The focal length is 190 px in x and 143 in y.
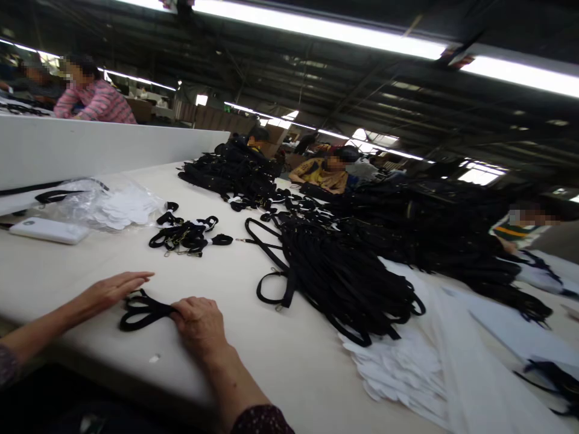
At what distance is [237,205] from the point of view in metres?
0.951

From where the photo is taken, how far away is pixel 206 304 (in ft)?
1.203

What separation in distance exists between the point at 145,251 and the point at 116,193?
32.1 cm

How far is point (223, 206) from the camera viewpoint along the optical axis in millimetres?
885

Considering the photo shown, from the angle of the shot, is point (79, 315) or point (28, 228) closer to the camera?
point (79, 315)

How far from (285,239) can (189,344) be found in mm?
540

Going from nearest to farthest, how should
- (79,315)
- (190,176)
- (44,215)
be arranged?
(79,315), (44,215), (190,176)

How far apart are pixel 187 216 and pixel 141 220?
0.165 m

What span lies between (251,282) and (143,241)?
13.94 inches

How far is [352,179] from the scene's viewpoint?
7521 mm

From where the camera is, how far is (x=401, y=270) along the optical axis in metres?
0.983

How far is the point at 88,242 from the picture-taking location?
0.376 m

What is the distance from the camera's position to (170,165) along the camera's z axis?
3.587 ft

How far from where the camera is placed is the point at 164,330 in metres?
0.323

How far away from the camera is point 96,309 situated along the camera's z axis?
0.234 m

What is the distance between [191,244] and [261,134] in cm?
159.8

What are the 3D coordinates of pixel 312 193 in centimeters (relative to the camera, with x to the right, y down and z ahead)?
(16.7, -25.4, 168.0)

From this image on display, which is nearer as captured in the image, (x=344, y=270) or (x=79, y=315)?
(x=79, y=315)

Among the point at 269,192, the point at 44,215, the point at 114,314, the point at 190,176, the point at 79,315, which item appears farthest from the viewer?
the point at 269,192

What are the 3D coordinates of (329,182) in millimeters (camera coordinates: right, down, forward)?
(334, -418, 1972)

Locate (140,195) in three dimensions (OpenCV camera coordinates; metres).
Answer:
(-0.531, -0.104, 0.585)

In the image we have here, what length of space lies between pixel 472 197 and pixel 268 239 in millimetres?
930

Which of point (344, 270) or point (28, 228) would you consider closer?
point (28, 228)
